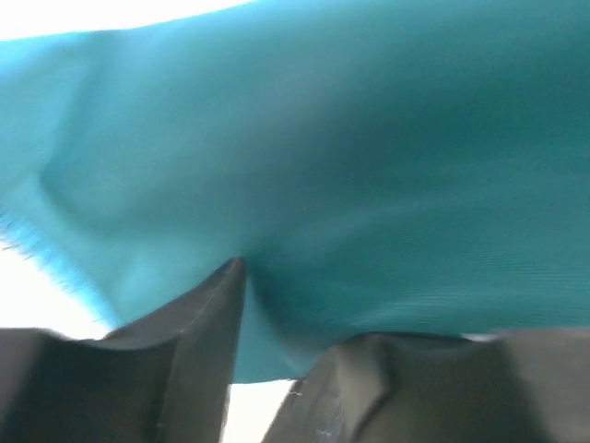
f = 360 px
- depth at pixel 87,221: 168 mm
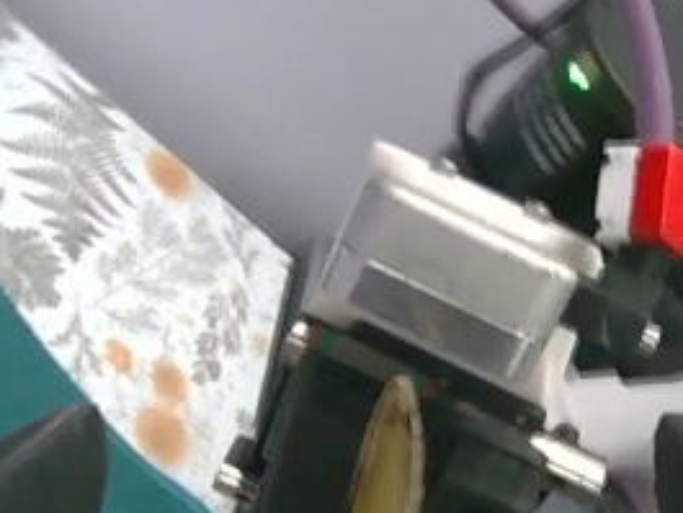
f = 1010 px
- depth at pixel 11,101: 665 mm
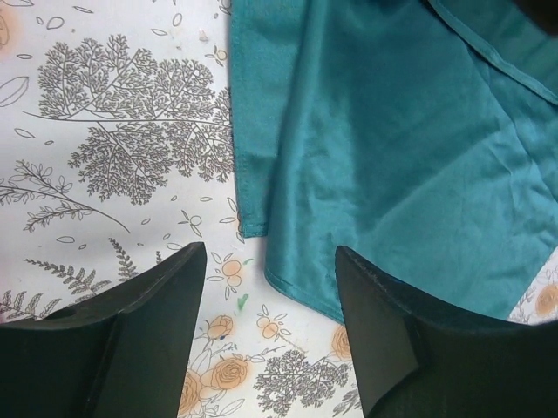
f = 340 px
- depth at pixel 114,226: 199 mm
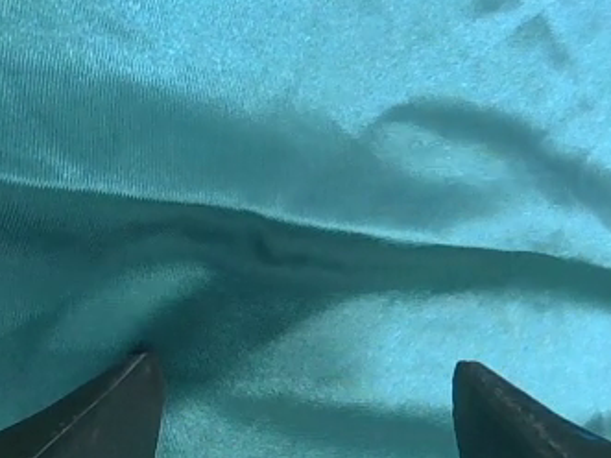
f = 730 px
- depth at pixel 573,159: 203 mm
